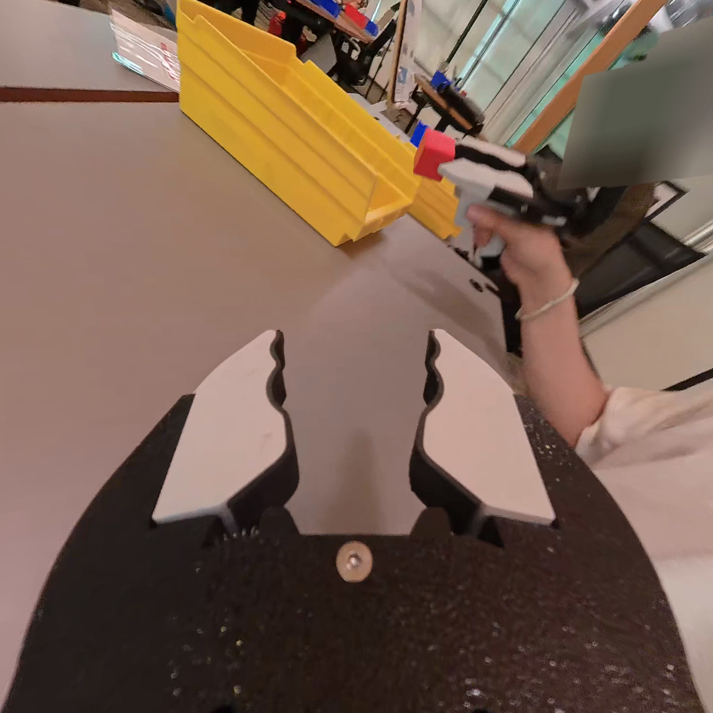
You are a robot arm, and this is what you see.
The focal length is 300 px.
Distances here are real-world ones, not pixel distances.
Going straight from point 168,360 to point 175,295 covers 6 cm.
Comparing how far point 495,239 and point 683,310 are from the camera, the farther is point 683,310.
From the viewpoint of this photo, point 697,6 is 290 cm away.
